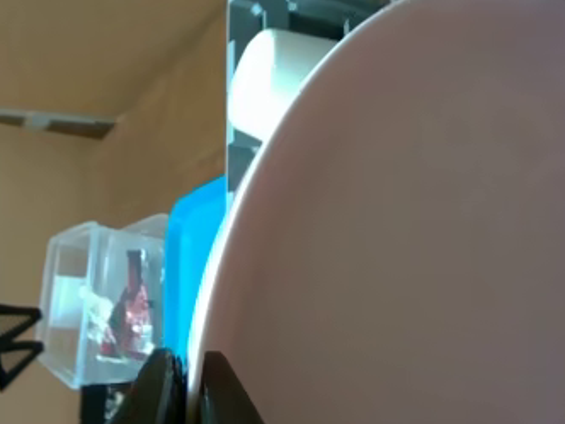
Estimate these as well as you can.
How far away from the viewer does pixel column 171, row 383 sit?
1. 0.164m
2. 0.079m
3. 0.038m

2

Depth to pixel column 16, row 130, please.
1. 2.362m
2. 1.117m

2

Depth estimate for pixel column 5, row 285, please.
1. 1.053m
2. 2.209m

1

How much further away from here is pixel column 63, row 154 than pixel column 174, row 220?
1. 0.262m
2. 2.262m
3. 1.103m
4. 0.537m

4

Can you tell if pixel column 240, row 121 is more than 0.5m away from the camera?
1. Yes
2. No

2

